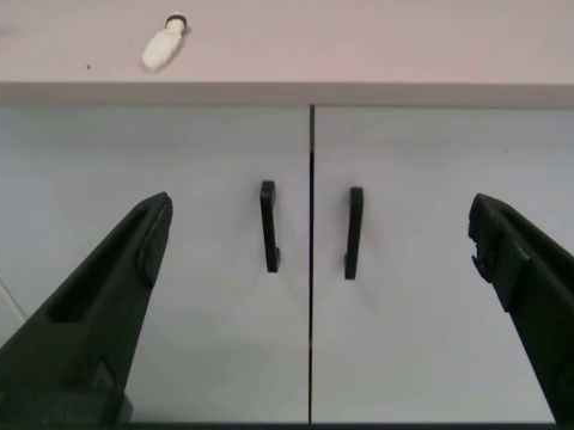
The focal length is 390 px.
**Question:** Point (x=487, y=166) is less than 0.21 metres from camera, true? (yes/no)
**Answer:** No.

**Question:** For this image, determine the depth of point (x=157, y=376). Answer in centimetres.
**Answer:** Roughly 65.4 centimetres.

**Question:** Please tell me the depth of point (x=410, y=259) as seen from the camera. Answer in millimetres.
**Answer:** Roughly 441 millimetres.

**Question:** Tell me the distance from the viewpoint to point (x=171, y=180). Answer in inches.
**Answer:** Roughly 15.2 inches.

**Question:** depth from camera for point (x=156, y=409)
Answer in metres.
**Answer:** Roughly 0.733 metres.

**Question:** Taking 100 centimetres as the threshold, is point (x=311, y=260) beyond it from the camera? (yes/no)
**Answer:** No.

